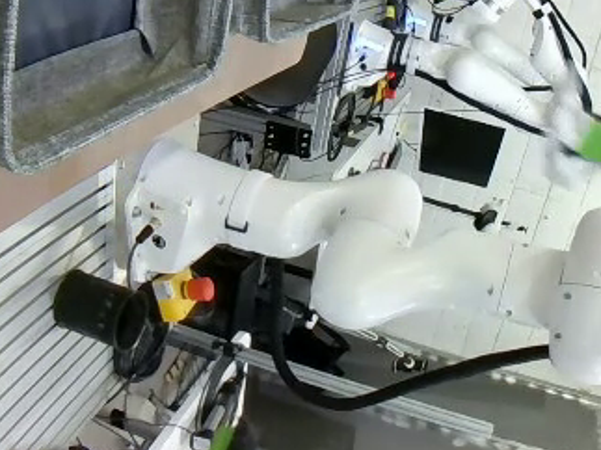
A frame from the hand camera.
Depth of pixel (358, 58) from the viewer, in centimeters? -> ~195.9 cm
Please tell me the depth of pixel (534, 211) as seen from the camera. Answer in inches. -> ~138.8 in
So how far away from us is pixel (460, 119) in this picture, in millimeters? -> ~2810 mm
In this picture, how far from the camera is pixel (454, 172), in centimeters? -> ~294.9 cm
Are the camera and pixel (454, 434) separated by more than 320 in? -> no
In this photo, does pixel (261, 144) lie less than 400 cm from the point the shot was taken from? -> yes
